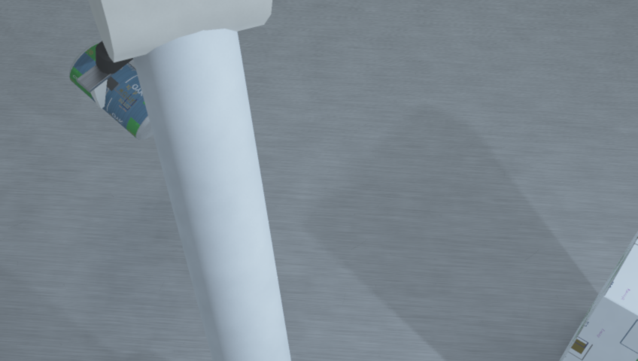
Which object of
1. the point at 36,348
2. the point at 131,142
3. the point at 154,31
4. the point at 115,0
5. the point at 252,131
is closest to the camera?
the point at 115,0

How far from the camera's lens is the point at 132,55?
34.4cm

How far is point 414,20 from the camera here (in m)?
1.265

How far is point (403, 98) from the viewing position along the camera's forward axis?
111.2 centimetres

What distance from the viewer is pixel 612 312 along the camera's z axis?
0.543m

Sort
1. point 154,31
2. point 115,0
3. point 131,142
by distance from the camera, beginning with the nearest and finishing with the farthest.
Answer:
point 115,0 < point 154,31 < point 131,142

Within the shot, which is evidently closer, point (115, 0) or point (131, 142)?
point (115, 0)

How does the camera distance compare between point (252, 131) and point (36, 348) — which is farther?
point (36, 348)

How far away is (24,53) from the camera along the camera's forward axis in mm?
1166

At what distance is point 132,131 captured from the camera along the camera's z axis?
2.732ft

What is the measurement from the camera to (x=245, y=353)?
0.475 m

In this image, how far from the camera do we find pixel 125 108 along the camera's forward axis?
2.691 feet

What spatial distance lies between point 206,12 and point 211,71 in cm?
3.5

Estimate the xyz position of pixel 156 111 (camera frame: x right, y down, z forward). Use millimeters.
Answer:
(-91, -38, 372)

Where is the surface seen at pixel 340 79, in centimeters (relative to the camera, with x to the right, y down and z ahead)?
(3.7, -17.4, 114.2)

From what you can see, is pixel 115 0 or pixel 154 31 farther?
pixel 154 31

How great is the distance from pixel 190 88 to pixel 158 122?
0.034 meters

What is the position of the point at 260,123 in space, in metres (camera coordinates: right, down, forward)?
(-0.093, -0.091, 1.062)

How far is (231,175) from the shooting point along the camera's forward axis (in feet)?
1.293

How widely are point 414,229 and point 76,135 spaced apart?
1.767ft

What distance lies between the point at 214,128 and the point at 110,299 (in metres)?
0.538

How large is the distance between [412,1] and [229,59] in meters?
1.015

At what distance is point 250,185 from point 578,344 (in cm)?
35.8
